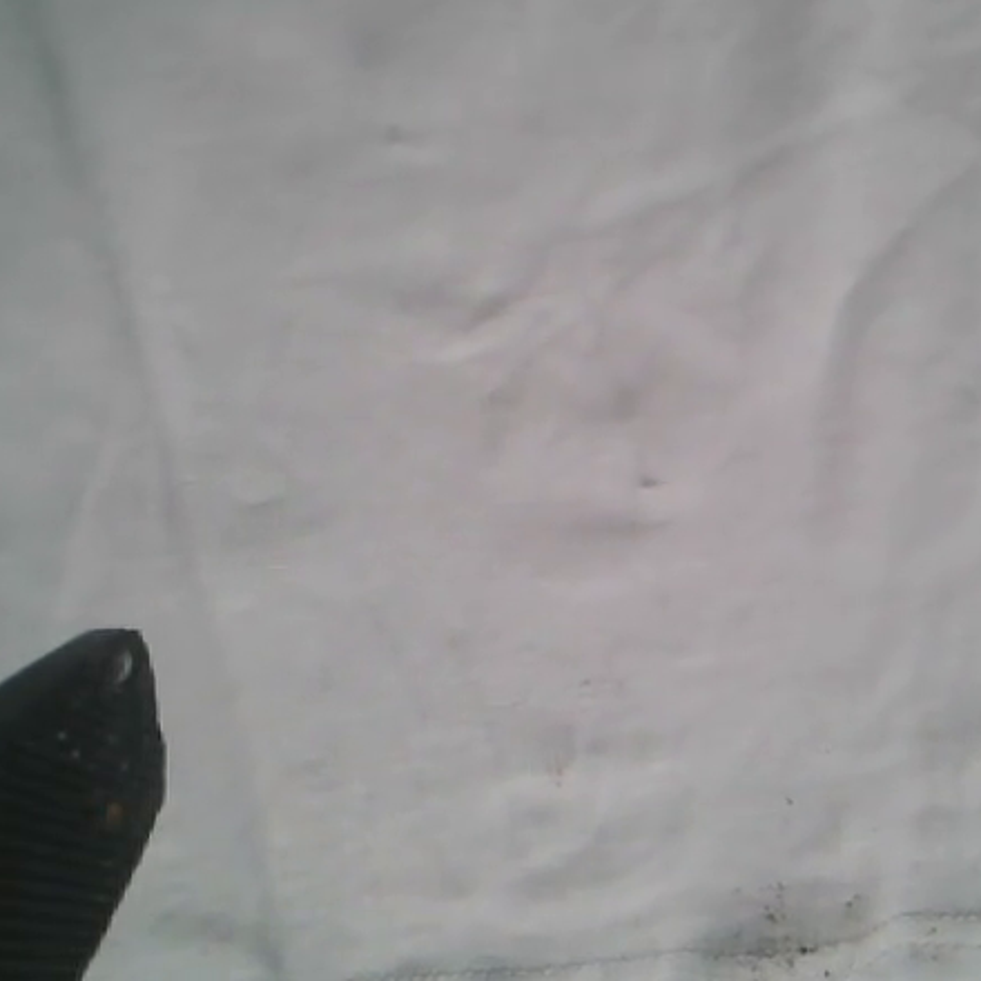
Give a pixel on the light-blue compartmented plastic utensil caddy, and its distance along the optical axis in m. I can't see the light-blue compartmented plastic utensil caddy here.
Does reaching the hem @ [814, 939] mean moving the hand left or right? Right
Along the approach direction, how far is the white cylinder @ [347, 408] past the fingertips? No white cylinder in view, so I can't say.
